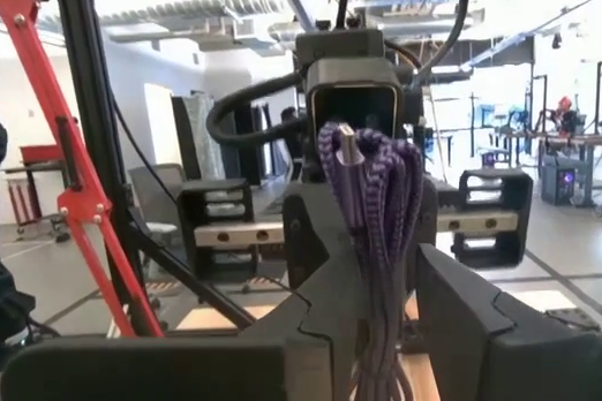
### From the hand camera, give the metal plug at x=347, y=142's vertical offset from the gripper centerline. A rough figure will do. Write numbers in words.
up by three centimetres

### Would lining up on the metal plug at x=347, y=142 mean heading right?
no

